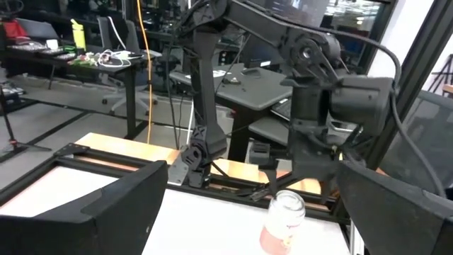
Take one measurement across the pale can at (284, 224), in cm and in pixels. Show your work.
True size ≈ 6.1 cm
Edges: (264, 218), (297, 228)
Size in the image = √((297 - 264)² + (228 - 218)²) = 34 px
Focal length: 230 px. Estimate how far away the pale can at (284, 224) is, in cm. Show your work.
Distance from the camera = focal length · true size / size in the image = 230 · 6.1 / 34 = 41.3 cm
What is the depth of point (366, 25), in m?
3.265
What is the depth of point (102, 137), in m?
0.727
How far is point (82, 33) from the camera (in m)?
1.977
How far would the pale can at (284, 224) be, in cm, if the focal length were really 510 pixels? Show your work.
Distance from the camera = focal length · true size / size in the image = 510 · 6.1 / 34 = 91.5 cm
